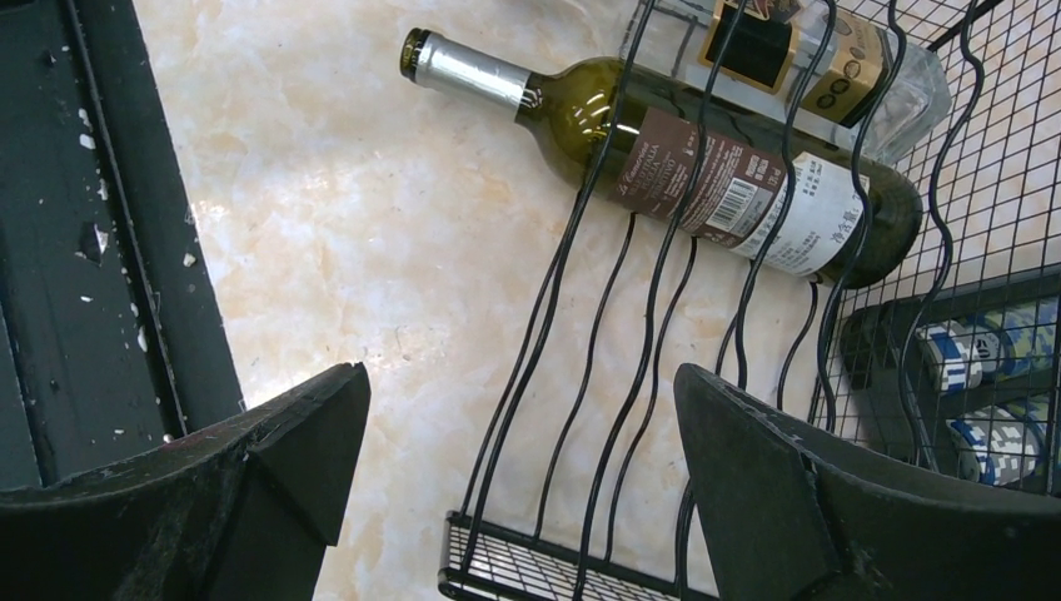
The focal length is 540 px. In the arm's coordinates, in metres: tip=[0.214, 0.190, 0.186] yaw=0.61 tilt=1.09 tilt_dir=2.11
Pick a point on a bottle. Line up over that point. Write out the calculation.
Bottle: pixel (562, 105)
Spot straight below the gripper: (481, 403)
Offset right in the image: about 0.035 m
Offset up in the image: about 0.153 m
Image right, in the arm's axes = (cos(yaw), sin(yaw)) = (cos(0.61), sin(0.61)) = (0.820, 0.573)
Image up, in the arm's axes = (-sin(yaw), cos(yaw)) = (-0.573, 0.820)
Move = offset right * image right + offset up * image up = 0.035 * (0.820, 0.573) + 0.153 * (-0.573, 0.820) = (-0.059, 0.146) m
Goal = tip + move = (0.214, 0.190) + (-0.059, 0.146) = (0.155, 0.336) m
Length of the move = sqrt((-0.059)^2 + 0.146^2) = 0.157 m
Lined up already (within 0.02 m)? 0.157 >= 0.02, so no
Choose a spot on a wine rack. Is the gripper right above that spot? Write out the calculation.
Wine rack: pixel (981, 168)
Spot straight below the gripper: (481, 403)
Offset right in the image: about 0.351 m
Offset up in the image: about 0.166 m
Image right, in the arm's axes = (cos(yaw), sin(yaw)) = (cos(0.61), sin(0.61)) = (0.820, 0.573)
Image up, in the arm's axes = (-sin(yaw), cos(yaw)) = (-0.573, 0.820)
Move = offset right * image right + offset up * image up = 0.351 * (0.820, 0.573) + 0.166 * (-0.573, 0.820) = (0.193, 0.337) m
Goal = tip + move = (0.214, 0.190) + (0.193, 0.337) = (0.407, 0.527) m
Length of the move = sqrt(0.193^2 + 0.337^2) = 0.388 m
Lined up (within 0.02 m)? 0.388 >= 0.02, so no
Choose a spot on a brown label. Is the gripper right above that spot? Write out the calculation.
Brown label: pixel (841, 90)
Spot straight below the gripper: (481, 403)
Offset right in the image: about 0.195 m
Offset up in the image: about 0.172 m
Image right, in the arm's axes = (cos(yaw), sin(yaw)) = (cos(0.61), sin(0.61)) = (0.820, 0.573)
Image up, in the arm's axes = (-sin(yaw), cos(yaw)) = (-0.573, 0.820)
Move = offset right * image right + offset up * image up = 0.195 * (0.820, 0.573) + 0.172 * (-0.573, 0.820) = (0.061, 0.253) m
Goal = tip + move = (0.214, 0.190) + (0.061, 0.253) = (0.275, 0.443) m
Length of the move = sqrt(0.061^2 + 0.253^2) = 0.260 m
Lined up (within 0.02 m)? 0.260 >= 0.02, so no
